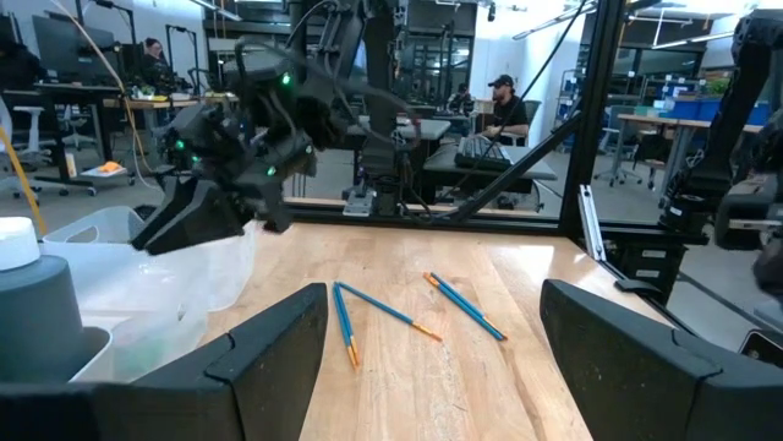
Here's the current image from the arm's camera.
Question: To grab the white cap, do I steer left or right? Reply in plain English.
Answer: It's left for the white cap.

Question: By how much should the gripper move forward to bring its tips level with the white cap? Reply in plain English.
Answer: It's 0.098m.

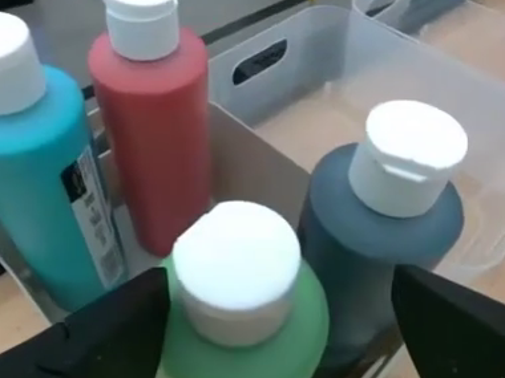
Question: To grab the blue bottle at pixel (13, 126), do I steer left or right? Reply in plain English.
Answer: It's left for the blue bottle at pixel (13, 126).

Question: By how much should the gripper move forward to bring its tips level with the blue bottle at pixel (13, 126)? Reply in plain English.
Answer: It's 0.051m.

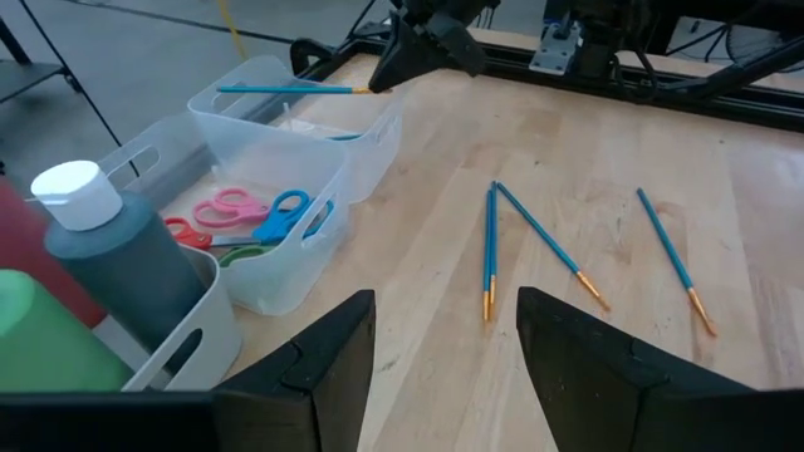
Question: To grab the blue scissors, do I steer left or right? Reply in plain English.
Answer: It's left for the blue scissors.

Question: By how much should the gripper move forward to bring its tips level with the blue scissors? Reply in plain English.
Answer: It's 0.249m.

